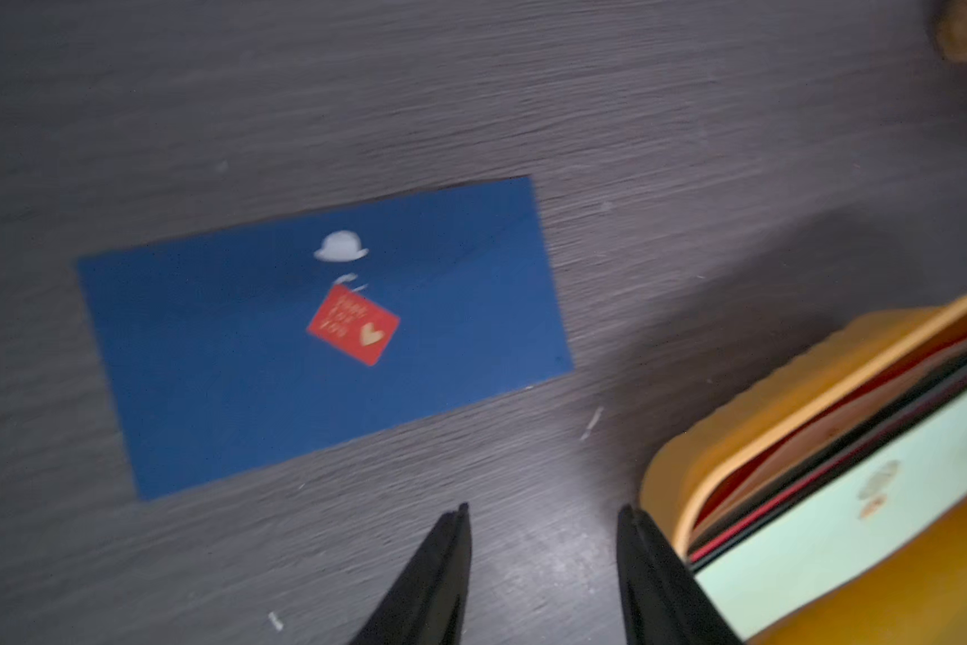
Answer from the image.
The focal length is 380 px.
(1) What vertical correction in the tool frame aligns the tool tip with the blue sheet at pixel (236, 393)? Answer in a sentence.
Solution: It's 2.5 centimetres down.
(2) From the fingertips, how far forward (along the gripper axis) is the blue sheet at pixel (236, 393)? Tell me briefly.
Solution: 8.9 centimetres in the pointing direction.
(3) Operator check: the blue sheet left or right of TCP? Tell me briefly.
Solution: Left for the blue sheet.
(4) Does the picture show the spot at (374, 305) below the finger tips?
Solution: No.
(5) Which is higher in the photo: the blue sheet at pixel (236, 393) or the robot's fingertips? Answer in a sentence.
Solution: The blue sheet at pixel (236, 393) is higher in the photo.
